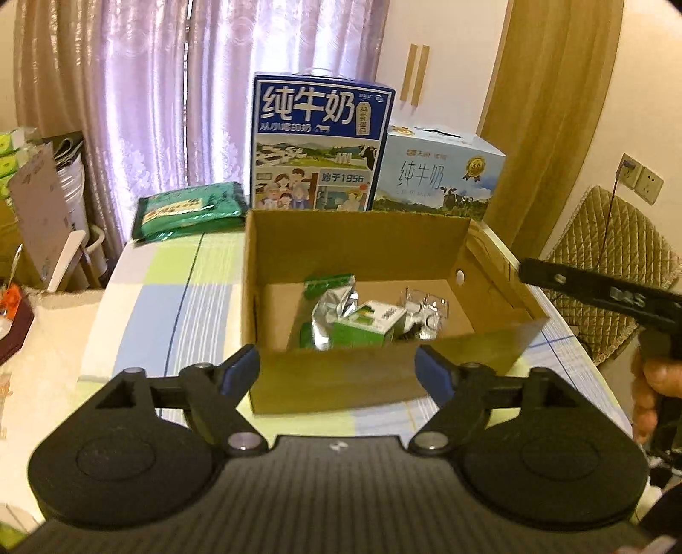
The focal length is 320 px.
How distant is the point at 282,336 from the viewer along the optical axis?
40.9 cm

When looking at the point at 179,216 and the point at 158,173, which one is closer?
the point at 179,216

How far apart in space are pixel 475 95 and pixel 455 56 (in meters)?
0.163

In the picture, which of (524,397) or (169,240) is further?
(169,240)

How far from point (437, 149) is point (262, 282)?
0.390 m

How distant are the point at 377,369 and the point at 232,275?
0.295 m

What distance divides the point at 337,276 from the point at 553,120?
79.1cm

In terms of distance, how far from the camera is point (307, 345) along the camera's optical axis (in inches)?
14.22

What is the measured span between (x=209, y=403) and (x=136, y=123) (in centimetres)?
155.3

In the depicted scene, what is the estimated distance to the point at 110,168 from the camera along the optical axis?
117.6 centimetres

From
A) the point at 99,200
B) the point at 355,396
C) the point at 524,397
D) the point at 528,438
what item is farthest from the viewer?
the point at 99,200

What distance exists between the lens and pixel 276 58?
3.717ft

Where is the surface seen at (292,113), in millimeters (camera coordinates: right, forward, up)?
(-73, 449, 249)

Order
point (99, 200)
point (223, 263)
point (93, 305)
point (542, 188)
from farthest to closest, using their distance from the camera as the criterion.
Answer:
point (99, 200), point (542, 188), point (93, 305), point (223, 263)

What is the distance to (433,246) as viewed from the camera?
1.600ft

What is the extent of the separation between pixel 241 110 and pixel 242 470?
148.1 centimetres

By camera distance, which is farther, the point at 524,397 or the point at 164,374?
the point at 164,374

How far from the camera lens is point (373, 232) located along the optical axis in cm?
44.6

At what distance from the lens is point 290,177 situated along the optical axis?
0.525 meters

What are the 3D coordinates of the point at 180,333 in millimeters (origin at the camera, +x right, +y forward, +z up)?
(-210, 380, -81)

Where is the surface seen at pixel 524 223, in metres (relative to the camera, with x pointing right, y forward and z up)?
(0.621, 0.925, 0.165)

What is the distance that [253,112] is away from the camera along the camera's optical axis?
43.4 cm

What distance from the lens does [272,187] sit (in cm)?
53.1
